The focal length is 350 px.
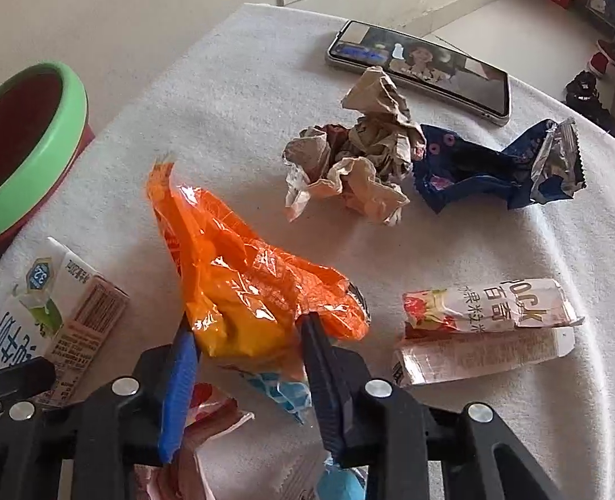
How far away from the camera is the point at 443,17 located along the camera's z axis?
1022 mm

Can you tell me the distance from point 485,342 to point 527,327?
23 millimetres

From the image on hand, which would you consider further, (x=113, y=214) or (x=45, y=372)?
(x=113, y=214)

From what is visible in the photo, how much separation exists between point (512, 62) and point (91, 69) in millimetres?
1321

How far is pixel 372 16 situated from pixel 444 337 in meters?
0.943

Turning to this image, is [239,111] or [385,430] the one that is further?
[239,111]

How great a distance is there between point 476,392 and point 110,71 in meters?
0.615

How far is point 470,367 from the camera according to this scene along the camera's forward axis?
0.476 feet

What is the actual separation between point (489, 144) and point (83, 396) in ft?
1.028

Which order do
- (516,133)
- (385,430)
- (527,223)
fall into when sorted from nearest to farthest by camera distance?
(385,430) < (527,223) < (516,133)

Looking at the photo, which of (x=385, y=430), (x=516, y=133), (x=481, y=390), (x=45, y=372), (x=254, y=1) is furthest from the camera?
(x=254, y=1)

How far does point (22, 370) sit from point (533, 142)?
297 mm

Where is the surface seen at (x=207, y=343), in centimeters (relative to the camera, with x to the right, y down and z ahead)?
(-3.1, 3.0, 10.5)

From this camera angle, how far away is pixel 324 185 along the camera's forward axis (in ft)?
0.479

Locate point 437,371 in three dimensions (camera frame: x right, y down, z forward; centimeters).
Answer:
(5.9, 5.3, 14.2)

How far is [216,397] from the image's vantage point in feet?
0.454

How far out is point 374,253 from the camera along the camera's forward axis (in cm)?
19.4

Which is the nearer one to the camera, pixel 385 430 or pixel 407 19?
pixel 385 430

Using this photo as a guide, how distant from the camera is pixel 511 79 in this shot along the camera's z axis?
26.2 cm

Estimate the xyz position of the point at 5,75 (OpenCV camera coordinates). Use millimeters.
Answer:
(-419, -251, 311)

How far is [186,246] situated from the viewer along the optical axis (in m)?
0.114

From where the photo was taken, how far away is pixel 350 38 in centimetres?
26.8

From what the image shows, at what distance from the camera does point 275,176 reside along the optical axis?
0.217m
